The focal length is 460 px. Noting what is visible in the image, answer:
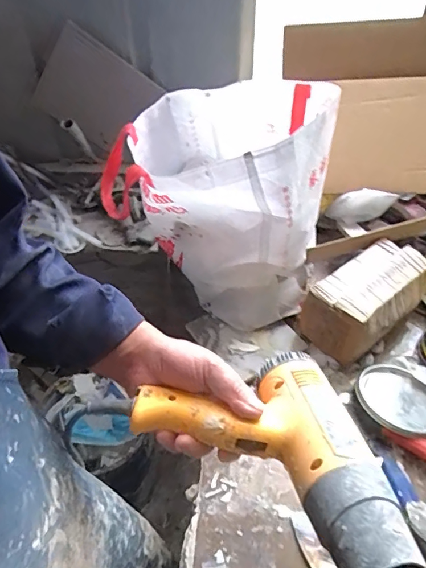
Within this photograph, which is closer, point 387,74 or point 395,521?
point 395,521

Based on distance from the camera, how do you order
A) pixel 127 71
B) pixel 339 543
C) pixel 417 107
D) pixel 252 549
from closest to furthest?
pixel 339 543 → pixel 252 549 → pixel 417 107 → pixel 127 71

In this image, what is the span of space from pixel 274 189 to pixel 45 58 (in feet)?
2.37

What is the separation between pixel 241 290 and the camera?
0.78 meters

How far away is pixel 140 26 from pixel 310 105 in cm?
49.9

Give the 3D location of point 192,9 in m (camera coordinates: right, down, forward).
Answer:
(-0.043, -0.584, 0.993)

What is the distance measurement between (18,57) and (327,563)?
1143mm

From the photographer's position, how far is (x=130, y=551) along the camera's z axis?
0.55m

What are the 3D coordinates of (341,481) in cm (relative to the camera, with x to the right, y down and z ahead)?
(9.6, 14.8, 33.8)

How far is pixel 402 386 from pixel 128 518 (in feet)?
1.47

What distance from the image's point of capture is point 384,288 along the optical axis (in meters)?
0.71

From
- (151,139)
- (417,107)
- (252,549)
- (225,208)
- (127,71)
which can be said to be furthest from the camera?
(127,71)

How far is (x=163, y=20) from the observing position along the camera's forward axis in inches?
39.59

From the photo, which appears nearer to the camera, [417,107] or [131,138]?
[131,138]

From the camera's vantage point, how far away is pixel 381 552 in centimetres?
29.6

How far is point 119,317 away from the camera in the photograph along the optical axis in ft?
1.43

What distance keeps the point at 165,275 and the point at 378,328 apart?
54.1 cm

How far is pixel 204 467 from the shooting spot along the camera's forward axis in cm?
63.3

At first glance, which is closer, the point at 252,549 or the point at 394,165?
the point at 252,549

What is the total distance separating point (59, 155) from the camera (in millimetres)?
1167

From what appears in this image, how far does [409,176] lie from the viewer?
871mm

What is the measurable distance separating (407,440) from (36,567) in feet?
1.66

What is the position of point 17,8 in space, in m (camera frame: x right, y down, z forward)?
(-0.410, -0.578, 0.977)
